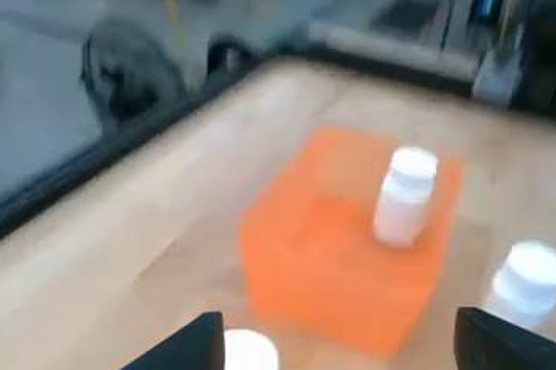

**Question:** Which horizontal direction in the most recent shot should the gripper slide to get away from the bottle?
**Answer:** Left

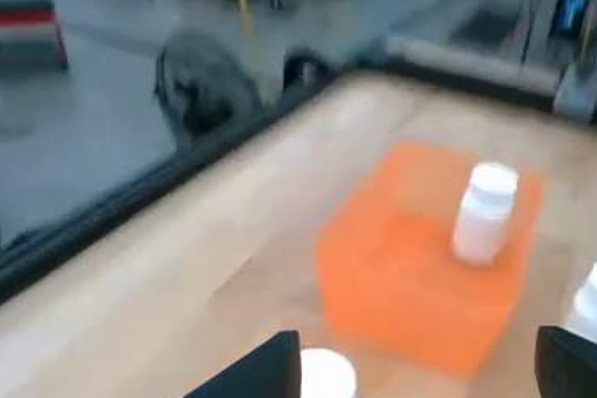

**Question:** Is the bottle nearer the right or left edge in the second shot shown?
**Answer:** Right

